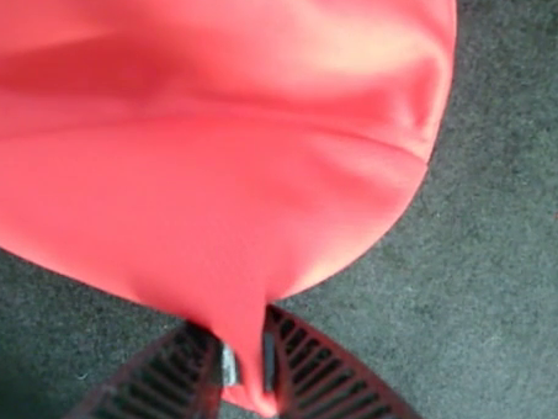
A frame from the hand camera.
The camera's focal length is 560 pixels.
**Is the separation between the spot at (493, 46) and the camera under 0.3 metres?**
Yes

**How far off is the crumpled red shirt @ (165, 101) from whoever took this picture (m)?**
Roughly 0.147 metres

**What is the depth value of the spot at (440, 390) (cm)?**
Roughly 19.4 centimetres

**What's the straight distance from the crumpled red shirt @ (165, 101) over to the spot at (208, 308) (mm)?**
Roughly 56 millimetres

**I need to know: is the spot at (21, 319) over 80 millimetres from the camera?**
Yes

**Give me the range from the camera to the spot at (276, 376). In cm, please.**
Roughly 11.2 centimetres

